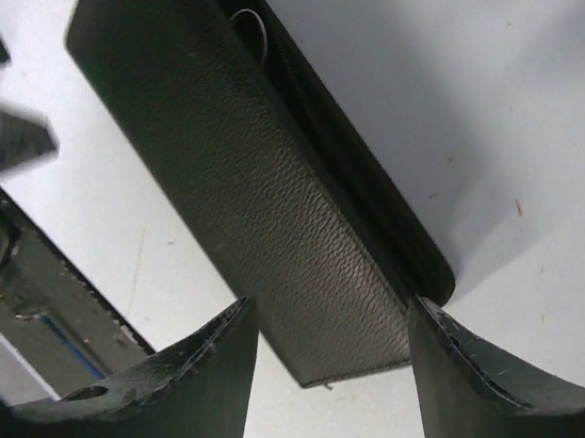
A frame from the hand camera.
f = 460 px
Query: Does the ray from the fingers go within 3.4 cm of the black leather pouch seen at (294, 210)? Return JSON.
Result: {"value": true}
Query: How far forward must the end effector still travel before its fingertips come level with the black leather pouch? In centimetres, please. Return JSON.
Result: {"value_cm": 5.8}
